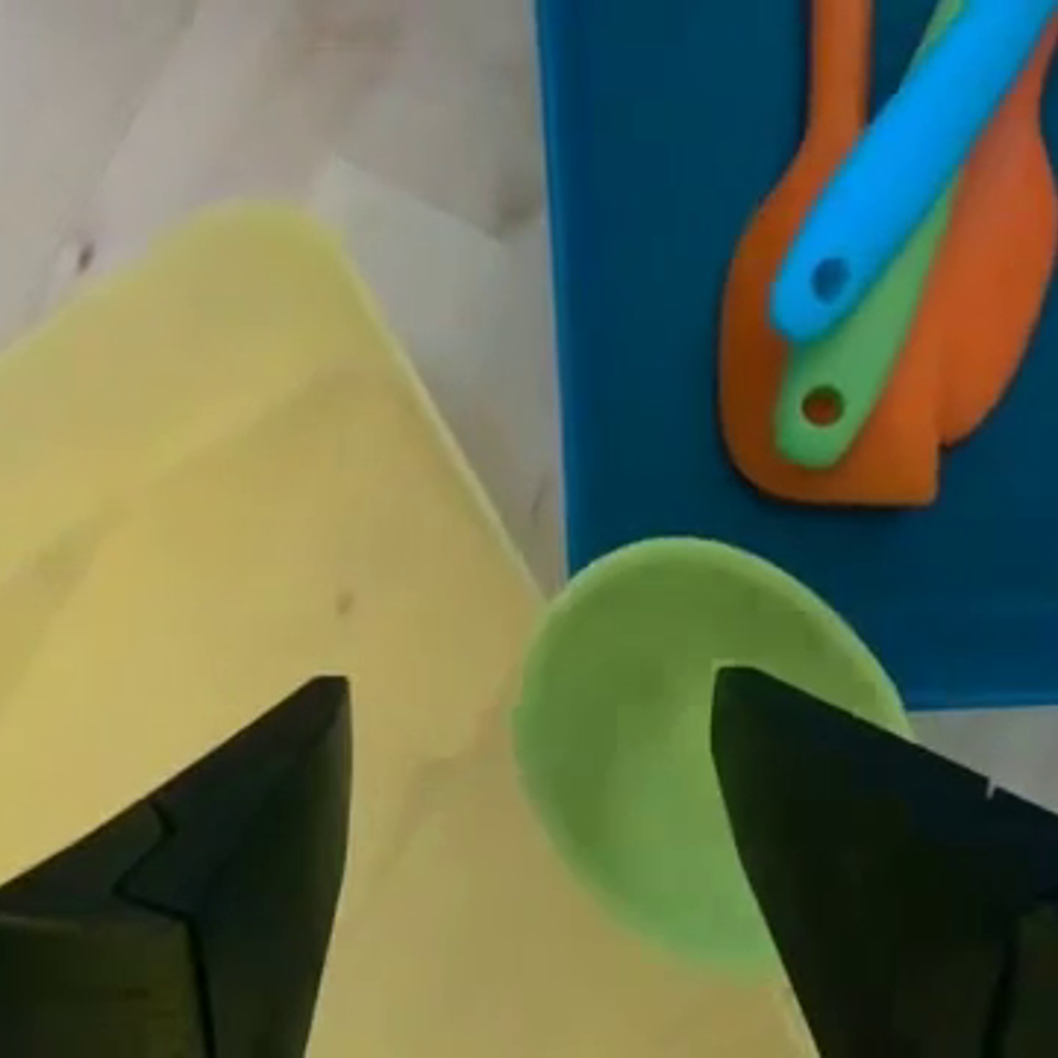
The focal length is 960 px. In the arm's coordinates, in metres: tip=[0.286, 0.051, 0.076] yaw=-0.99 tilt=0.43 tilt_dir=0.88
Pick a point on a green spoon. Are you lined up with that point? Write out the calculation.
Green spoon: at (695, 739)
Where the gripper would land: (525, 703)
Gap right in the picture ≈ 0.021 m
Gap up in the picture ≈ -0.007 m
Picture right, in the arm's axes = (cos(yaw), sin(yaw)) = (cos(-0.99), sin(-0.99)) = (0.549, -0.836)
Picture up, in the arm's axes = (-sin(yaw), cos(yaw)) = (0.836, 0.549)
Move = gap right × picture right + gap up × picture up = 0.021 × (0.549, -0.836) + (-0.007) × (0.836, 0.549) = (0.006, -0.021) m
New position = tip + move = (0.286, 0.051) + (0.006, -0.021) = (0.292, 0.030) m
Distance to move = √(0.006² + (-0.021)²) = 0.022 m
Lined up (within 0.02 m)? 0.022 ≥ 0.02, so no
